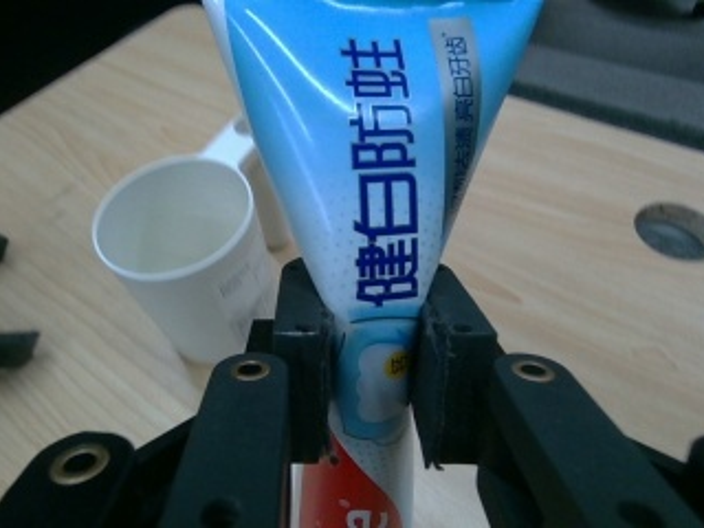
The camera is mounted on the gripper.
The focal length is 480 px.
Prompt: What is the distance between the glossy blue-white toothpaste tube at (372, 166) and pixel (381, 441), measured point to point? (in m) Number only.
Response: 0.052

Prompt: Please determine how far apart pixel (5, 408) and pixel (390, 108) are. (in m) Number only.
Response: 0.301

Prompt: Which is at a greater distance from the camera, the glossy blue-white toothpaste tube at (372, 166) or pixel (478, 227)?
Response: pixel (478, 227)

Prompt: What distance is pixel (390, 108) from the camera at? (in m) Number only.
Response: 0.074

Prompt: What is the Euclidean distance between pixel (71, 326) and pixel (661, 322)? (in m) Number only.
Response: 0.360

